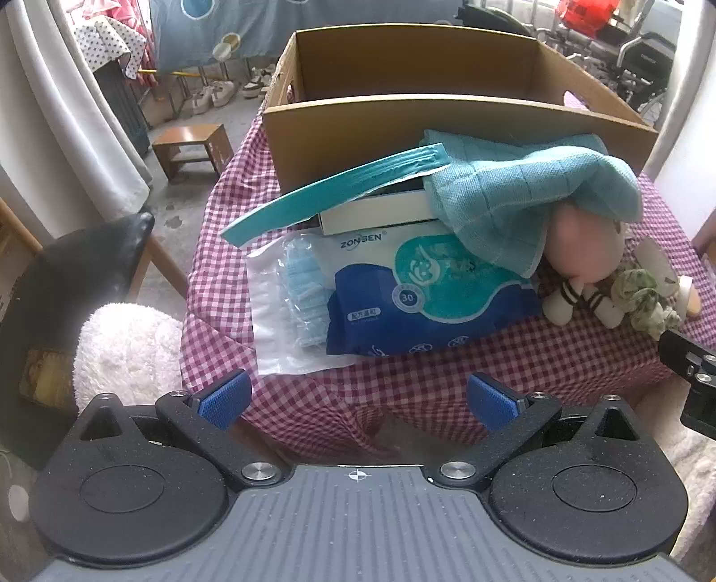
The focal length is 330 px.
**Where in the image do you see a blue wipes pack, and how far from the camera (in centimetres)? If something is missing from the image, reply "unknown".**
x=425, y=296, 20.1 centimetres

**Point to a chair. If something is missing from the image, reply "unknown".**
x=81, y=278

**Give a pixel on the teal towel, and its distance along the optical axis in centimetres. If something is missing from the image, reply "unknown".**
x=528, y=188, 16.5 centimetres

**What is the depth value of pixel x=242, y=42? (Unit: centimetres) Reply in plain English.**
I'd say 130.9 centimetres.

